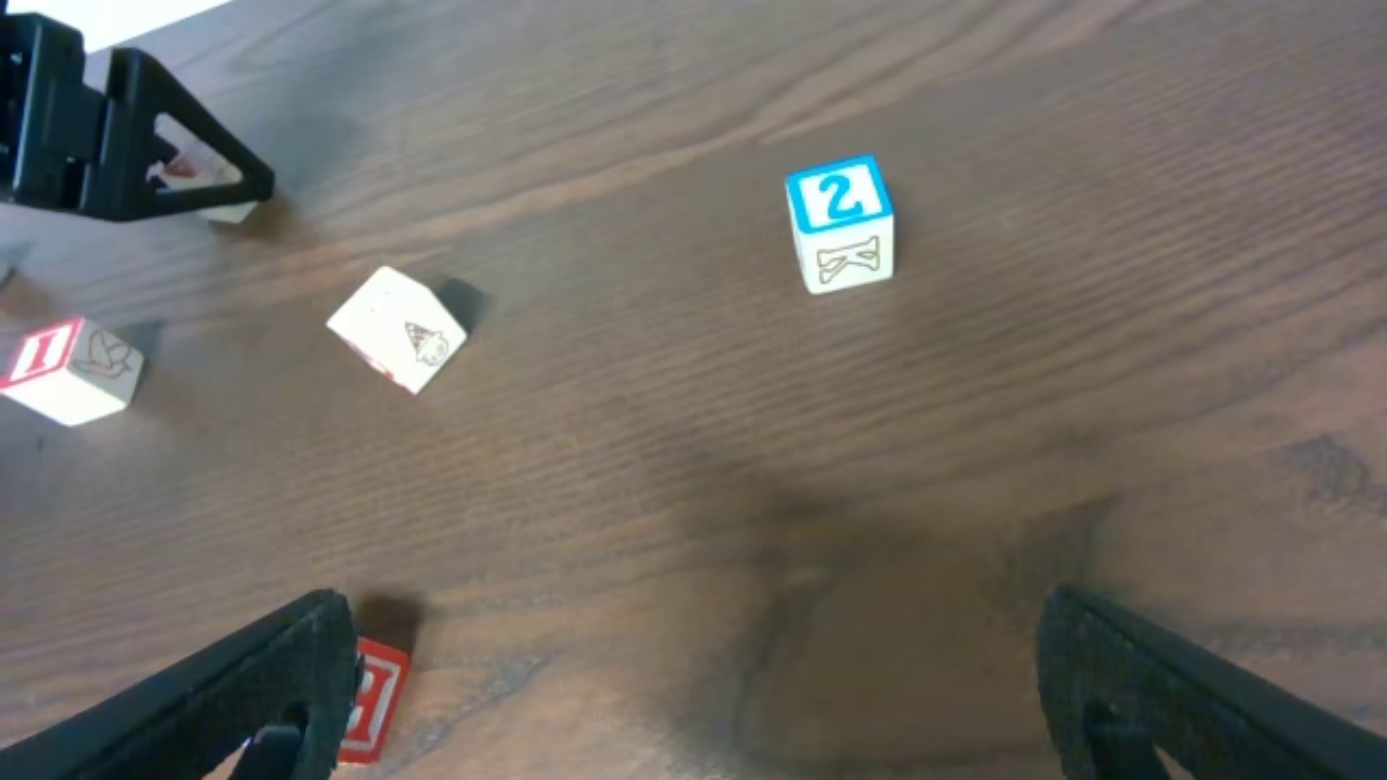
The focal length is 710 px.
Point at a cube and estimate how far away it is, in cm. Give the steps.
Position in the image: (839, 202)
Edge pixels: (830, 165), (856, 283)
Apparent span = √((856 − 830)² + (283 − 165)²) = 121 px
Physical span ≈ 4.0 cm
Depth = focal length × physical span ÷ apparent span = 710 × 4.0 ÷ 121 = 23.5 cm
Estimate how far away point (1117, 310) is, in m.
0.212
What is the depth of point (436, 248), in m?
0.303
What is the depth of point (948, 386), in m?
0.213
